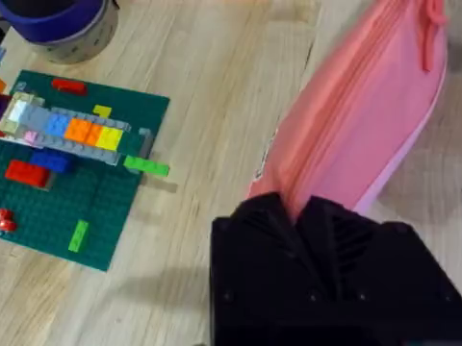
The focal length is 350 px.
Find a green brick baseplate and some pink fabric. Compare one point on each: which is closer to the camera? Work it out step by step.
Green brick baseplate: at (137, 163), depth ≈ 24.2 cm
Pink fabric: at (338, 109), depth ≈ 19.5 cm
Depths: 19.5 < 24.2
Closer: pink fabric
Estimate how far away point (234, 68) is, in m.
0.32
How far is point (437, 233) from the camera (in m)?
0.25
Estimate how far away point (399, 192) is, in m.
0.27
